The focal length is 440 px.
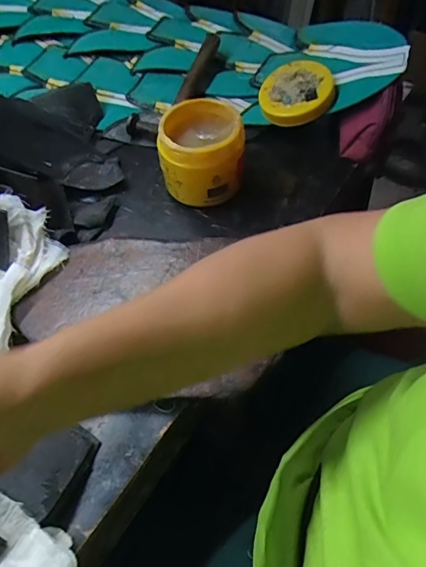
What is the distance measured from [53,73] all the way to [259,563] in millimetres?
690

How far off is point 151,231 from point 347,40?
0.360 metres

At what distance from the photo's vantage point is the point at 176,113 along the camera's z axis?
1.580ft

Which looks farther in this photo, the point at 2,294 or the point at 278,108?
the point at 278,108

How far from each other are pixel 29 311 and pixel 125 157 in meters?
0.253

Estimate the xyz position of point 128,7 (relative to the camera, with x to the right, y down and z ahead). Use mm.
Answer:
(-145, -472, 757)

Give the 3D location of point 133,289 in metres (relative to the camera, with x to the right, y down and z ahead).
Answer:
(-0.080, 0.006, 0.441)

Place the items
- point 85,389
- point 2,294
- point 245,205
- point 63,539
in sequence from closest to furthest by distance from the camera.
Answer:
point 85,389, point 63,539, point 2,294, point 245,205

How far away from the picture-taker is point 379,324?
307mm

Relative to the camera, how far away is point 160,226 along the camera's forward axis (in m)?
0.507

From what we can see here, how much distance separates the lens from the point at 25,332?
0.421 meters

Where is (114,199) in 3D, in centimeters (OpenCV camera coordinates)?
(-11.7, -10.0, 52.5)

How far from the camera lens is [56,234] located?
47.3cm

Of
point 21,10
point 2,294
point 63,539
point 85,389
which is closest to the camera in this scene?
point 85,389

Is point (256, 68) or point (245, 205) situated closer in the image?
point (245, 205)

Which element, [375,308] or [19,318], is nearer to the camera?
[375,308]

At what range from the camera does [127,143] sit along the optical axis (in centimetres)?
59.1

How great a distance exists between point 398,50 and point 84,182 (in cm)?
40.0

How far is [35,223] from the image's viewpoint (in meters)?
0.456

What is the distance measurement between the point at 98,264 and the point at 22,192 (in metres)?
0.109

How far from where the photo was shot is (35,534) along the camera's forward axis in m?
0.318

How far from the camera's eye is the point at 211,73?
66.4 centimetres

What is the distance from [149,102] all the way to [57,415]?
0.514m
